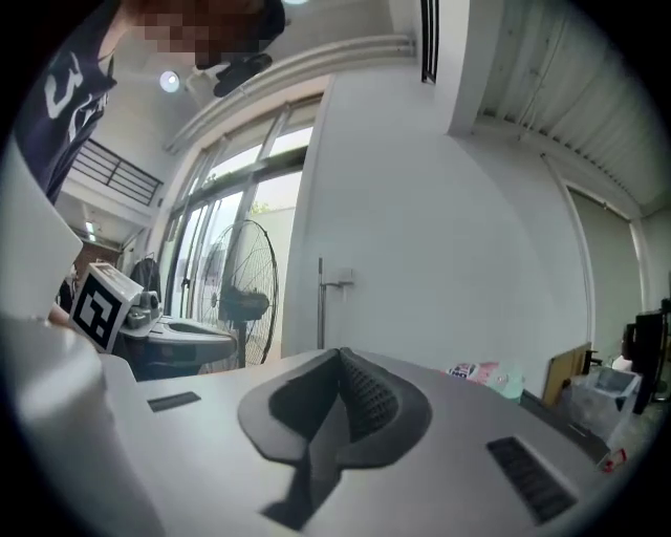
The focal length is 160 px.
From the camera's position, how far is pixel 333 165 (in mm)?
1106

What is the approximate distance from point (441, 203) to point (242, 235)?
187.6 cm

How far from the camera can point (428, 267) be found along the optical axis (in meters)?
0.797

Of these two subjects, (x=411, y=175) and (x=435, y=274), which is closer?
(x=435, y=274)

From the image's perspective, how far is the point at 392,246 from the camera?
34.22 inches

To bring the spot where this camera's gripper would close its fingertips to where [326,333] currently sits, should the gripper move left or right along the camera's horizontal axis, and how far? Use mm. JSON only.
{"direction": "left", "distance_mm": 64}

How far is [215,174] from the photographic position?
200.6 centimetres

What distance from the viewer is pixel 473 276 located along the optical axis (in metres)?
0.723

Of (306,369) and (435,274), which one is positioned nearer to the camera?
(306,369)

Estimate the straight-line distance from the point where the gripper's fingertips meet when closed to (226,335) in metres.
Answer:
0.152

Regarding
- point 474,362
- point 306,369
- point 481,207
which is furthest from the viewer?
point 481,207

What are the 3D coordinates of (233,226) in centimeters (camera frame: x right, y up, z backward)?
(-128.9, 51.8, -168.9)

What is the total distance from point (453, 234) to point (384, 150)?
812 millimetres

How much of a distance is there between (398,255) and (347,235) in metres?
0.324

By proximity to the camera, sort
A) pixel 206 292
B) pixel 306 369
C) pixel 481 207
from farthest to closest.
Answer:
pixel 206 292, pixel 481 207, pixel 306 369

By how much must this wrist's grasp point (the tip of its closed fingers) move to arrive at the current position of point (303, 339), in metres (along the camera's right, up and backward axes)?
(-0.200, -0.358, -0.759)

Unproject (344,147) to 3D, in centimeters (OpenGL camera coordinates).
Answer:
(4.3, 100.8, -113.1)

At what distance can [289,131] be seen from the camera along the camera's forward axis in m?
1.969

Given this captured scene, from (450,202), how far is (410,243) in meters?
0.402

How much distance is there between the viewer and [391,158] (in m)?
0.999

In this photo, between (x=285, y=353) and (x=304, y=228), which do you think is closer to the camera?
(x=285, y=353)

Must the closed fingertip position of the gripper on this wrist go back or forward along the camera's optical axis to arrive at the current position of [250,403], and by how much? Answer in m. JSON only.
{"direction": "back", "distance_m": 0.066}

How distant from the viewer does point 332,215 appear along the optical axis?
1004mm

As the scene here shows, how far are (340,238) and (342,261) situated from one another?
147 millimetres

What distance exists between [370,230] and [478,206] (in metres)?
0.743

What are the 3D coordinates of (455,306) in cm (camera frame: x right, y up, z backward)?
(61.4, -20.2, -71.8)

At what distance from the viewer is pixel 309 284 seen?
933 mm
